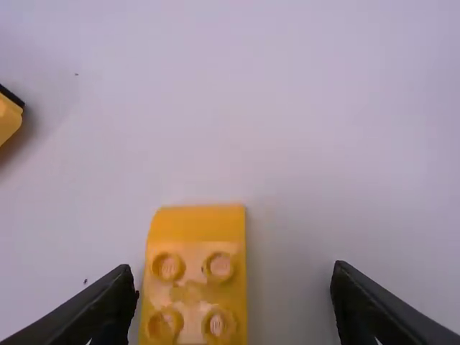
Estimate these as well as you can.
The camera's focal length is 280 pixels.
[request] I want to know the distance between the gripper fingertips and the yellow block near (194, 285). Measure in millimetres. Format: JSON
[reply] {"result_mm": 16}
